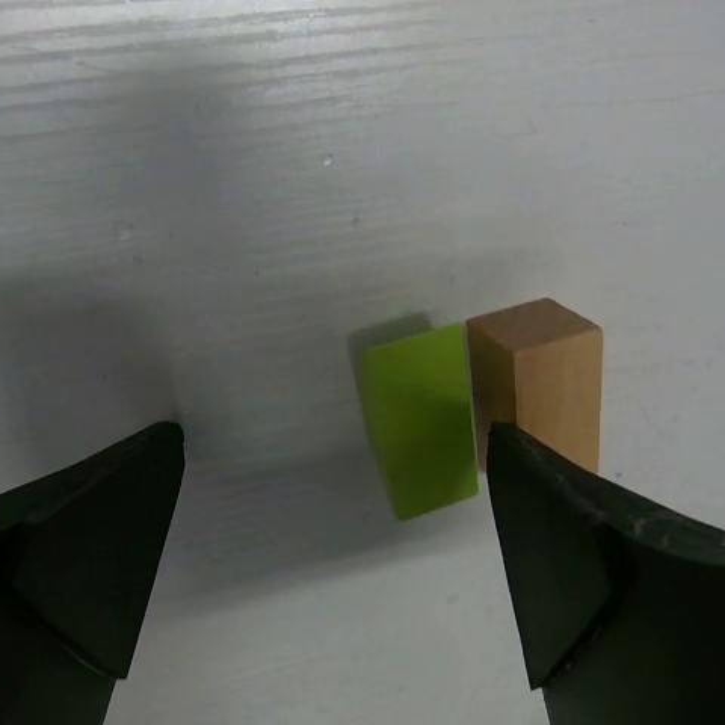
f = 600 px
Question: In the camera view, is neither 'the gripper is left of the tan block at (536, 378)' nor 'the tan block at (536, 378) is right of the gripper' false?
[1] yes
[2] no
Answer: 1

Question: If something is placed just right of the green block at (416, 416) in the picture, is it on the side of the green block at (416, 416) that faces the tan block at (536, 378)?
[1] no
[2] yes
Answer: 2

